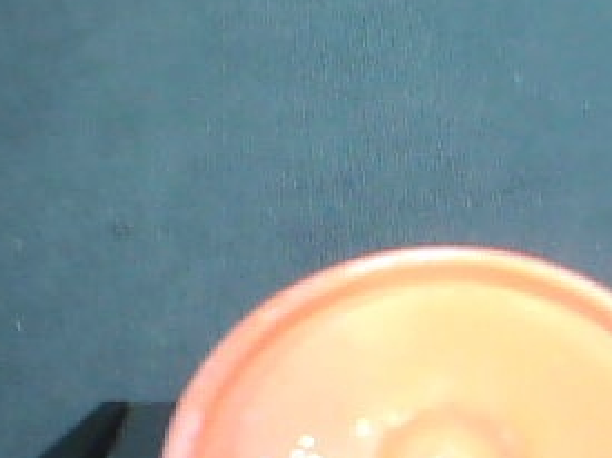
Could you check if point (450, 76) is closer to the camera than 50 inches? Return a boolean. true
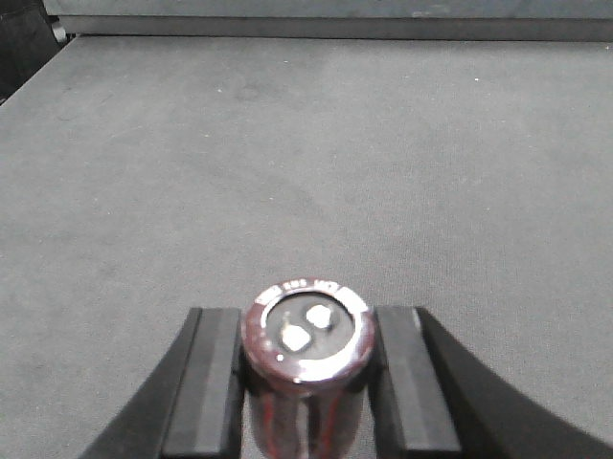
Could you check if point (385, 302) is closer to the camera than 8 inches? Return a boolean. false
